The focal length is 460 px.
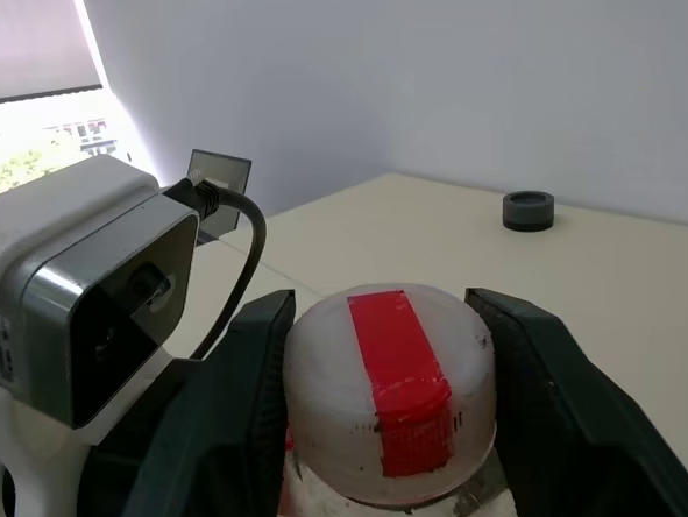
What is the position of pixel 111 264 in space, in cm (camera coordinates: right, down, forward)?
(-4.3, 0.1, 8.3)

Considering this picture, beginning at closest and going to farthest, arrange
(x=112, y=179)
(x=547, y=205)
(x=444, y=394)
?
(x=444, y=394) → (x=112, y=179) → (x=547, y=205)

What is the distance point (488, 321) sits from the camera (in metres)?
0.09

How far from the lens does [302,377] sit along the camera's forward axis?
3.05 inches

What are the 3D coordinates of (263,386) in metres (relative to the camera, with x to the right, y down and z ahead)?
(-0.012, 0.019, 0.068)

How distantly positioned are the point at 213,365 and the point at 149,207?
0.04 m

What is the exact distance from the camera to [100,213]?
9.1 cm

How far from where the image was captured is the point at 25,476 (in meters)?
0.10

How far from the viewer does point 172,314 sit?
0.11m

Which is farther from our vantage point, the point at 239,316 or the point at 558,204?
the point at 558,204

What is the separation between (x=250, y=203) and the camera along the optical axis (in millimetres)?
166

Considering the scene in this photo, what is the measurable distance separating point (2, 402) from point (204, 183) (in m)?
0.07

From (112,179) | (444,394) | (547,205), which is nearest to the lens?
(444,394)

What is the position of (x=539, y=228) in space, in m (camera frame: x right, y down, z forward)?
(0.243, -0.037, 0.568)

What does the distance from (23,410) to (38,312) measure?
33 millimetres

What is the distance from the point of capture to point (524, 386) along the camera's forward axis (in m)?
0.07

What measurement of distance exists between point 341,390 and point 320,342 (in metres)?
0.01

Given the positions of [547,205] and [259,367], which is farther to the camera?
[547,205]

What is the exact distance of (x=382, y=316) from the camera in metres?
0.08

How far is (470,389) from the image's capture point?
73 millimetres

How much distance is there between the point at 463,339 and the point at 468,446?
1.7 centimetres

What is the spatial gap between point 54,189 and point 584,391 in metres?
0.10
